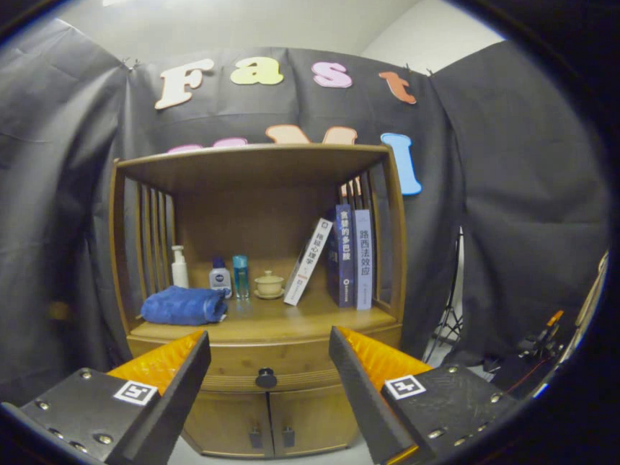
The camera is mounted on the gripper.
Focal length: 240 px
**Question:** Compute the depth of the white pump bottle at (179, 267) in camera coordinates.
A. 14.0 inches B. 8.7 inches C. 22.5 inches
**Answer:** C

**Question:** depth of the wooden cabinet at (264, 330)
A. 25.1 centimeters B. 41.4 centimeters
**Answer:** B

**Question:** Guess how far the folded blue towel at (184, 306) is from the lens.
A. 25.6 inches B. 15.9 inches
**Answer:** B

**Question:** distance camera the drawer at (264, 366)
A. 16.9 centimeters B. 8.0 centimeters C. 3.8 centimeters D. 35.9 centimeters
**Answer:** D

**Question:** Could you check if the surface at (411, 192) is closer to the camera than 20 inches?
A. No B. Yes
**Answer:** A

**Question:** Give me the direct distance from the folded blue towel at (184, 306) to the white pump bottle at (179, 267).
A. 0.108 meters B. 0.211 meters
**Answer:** B

